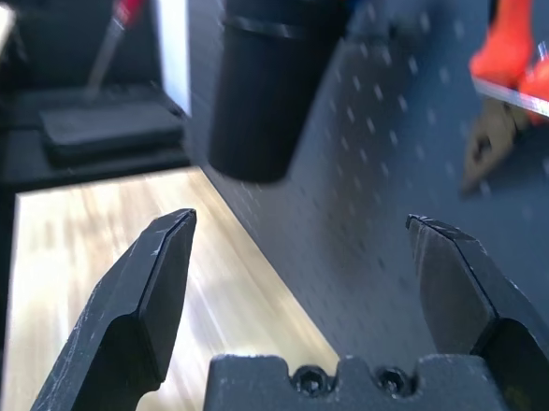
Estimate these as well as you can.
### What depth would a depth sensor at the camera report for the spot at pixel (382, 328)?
About 0.306 meters.

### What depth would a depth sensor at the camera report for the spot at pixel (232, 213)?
About 0.576 meters.

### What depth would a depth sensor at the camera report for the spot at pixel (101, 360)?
About 0.071 meters.

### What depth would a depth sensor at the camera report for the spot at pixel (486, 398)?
About 0.057 meters.

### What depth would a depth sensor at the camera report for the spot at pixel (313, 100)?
About 0.239 meters.

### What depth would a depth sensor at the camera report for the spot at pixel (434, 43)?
About 0.217 meters.

